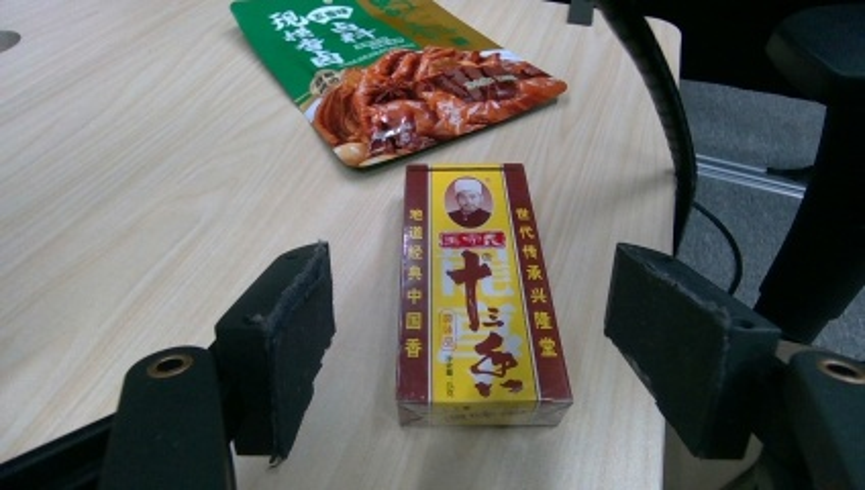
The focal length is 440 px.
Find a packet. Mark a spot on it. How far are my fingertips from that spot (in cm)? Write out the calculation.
Where the fingertips would meet: at (470, 274), depth ≈ 11.4 cm
Packet: at (398, 80), depth ≈ 28.9 cm
Ahead = object depth - fingertip depth = 28.9 - 11.4 = 17.5 cm
Right of the fingertips ≈ -3.2 cm
Down from the fingertips ≈ -11.5 cm
Distance = √(ahead² + right² + down²) = √(17.5² + (-3.2)² + (-11.5)²) = 21.2 cm
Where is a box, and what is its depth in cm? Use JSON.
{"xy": [482, 372], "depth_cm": 14.9}
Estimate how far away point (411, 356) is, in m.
0.153
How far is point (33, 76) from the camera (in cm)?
31.6
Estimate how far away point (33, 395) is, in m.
0.168
